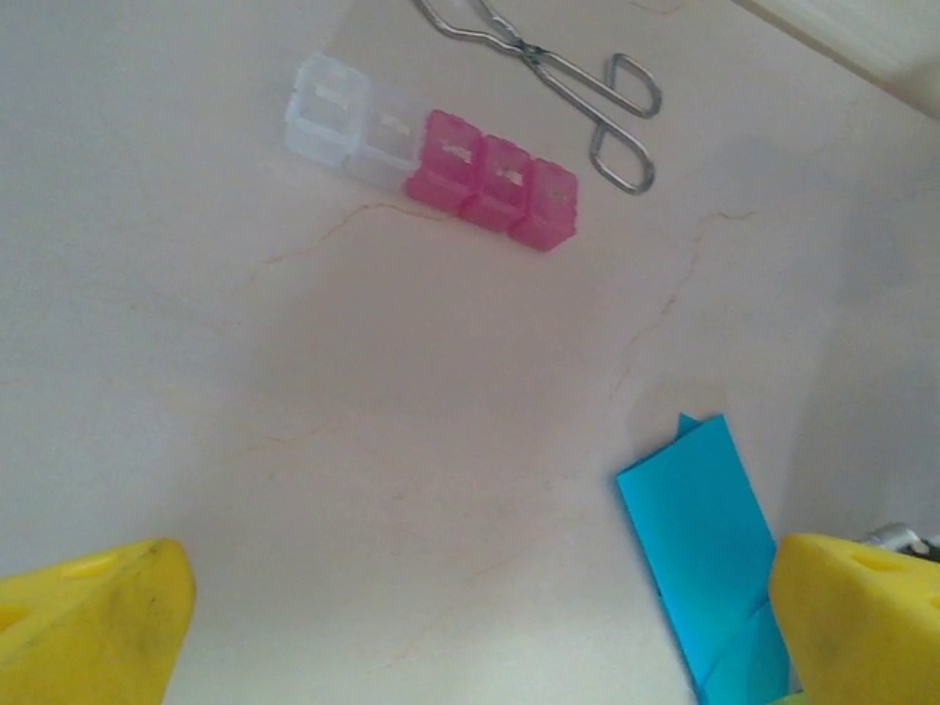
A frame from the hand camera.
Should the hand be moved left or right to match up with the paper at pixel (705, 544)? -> right
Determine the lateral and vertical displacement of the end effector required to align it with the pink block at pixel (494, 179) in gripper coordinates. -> right by 0.8 centimeters; up by 2.7 centimeters
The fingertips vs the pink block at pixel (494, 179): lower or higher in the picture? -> lower
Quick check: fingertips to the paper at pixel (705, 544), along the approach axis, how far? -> approx. 15.6 centimeters
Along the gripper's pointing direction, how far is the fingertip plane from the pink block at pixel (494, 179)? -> approx. 21.1 centimeters
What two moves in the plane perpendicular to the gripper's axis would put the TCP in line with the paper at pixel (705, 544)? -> right by 11.8 centimeters; down by 14.6 centimeters
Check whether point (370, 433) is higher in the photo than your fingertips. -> yes
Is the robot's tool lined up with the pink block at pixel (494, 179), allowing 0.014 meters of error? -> no
